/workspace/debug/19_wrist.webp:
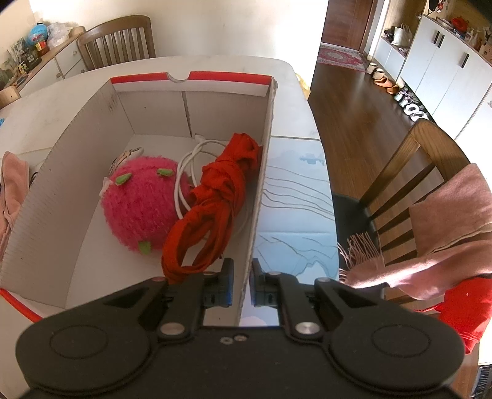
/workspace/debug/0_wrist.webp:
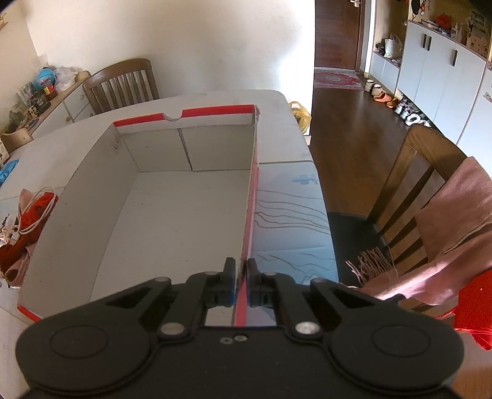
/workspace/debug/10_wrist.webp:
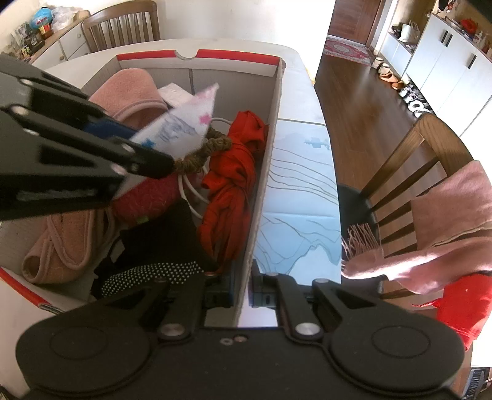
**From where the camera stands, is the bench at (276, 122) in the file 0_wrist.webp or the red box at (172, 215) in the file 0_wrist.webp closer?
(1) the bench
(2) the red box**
(2)

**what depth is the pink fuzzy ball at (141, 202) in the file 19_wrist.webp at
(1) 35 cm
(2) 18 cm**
(2)

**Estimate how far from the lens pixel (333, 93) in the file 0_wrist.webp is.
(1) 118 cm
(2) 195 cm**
(2)

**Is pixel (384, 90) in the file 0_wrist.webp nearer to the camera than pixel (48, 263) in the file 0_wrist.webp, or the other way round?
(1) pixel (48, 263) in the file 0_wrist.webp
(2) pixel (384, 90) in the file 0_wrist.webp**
(1)

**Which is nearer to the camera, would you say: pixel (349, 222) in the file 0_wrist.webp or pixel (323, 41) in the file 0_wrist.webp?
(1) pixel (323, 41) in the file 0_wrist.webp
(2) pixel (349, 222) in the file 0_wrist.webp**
(2)

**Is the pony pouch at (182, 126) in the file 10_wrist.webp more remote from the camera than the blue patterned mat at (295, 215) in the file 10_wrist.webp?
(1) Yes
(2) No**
(2)

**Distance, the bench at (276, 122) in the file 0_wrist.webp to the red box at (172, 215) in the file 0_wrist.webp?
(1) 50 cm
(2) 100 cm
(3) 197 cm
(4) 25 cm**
(4)

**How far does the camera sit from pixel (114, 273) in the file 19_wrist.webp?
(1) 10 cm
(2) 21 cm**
(2)

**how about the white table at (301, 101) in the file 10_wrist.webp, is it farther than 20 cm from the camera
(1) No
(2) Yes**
(2)

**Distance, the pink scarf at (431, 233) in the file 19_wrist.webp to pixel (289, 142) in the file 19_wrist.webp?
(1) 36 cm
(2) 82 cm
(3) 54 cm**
(1)

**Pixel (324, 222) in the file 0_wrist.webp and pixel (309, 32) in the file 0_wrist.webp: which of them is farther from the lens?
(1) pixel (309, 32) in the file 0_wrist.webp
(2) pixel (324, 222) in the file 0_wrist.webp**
(1)

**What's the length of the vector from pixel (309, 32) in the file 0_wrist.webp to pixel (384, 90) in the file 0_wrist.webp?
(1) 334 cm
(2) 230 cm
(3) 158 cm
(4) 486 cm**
(3)

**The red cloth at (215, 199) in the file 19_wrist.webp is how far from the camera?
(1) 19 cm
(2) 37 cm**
(1)

